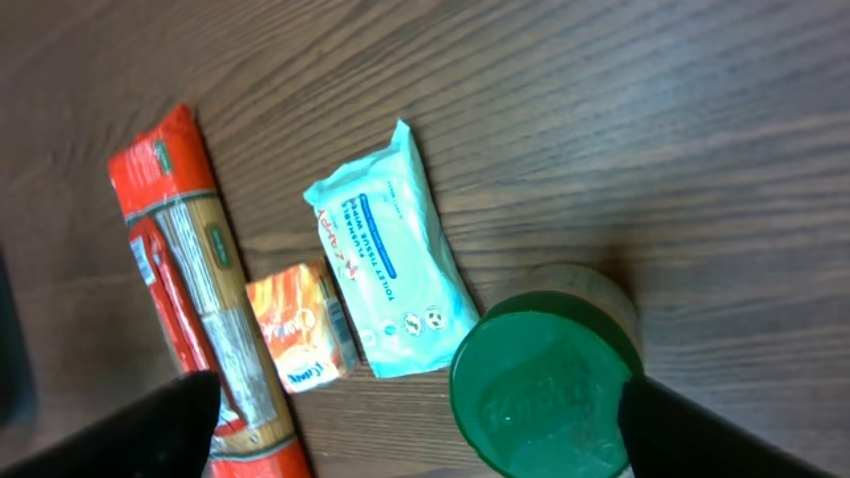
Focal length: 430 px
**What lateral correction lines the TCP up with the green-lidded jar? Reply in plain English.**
To line the gripper up with the green-lidded jar, it needs to move 4.2cm to the right.

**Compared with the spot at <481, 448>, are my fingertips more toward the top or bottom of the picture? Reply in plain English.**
The fingertips are closer to the top edge than the spot at <481, 448>.

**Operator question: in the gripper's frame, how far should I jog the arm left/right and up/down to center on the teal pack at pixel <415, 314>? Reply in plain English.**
The sideways and vertical offset from the gripper's axis to the teal pack at pixel <415, 314> is 0.4cm to the left and 6.4cm down.

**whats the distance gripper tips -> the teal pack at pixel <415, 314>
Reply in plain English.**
From the end effector fingertips to the teal pack it is 14.0cm.

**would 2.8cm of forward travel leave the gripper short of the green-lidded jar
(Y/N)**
Y.

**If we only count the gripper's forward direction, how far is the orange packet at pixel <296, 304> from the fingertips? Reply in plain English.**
Only counting the approach direction, the orange packet at pixel <296, 304> is forward of the fingertip plane by 14.9cm.

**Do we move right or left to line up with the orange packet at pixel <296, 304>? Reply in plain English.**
Relative to the gripper, the orange packet at pixel <296, 304> is on the left.

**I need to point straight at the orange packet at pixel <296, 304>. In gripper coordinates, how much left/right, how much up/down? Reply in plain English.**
The in-plane displacement from the gripper axis to the orange packet at pixel <296, 304> amounts to 7.6cm to the left and 7.4cm down.

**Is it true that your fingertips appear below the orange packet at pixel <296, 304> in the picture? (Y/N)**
Y.

